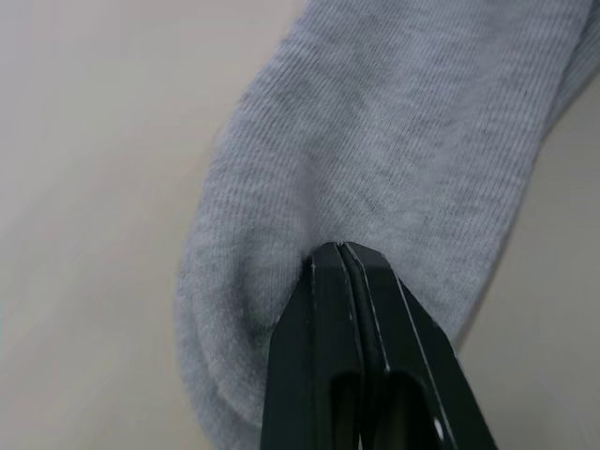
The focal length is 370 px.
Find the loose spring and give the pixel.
no loose spring in this image

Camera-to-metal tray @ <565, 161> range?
metal tray not found

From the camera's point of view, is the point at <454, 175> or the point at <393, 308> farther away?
the point at <454, 175>

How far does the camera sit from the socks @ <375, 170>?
roughly 95 mm

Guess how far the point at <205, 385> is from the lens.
roughly 78 mm

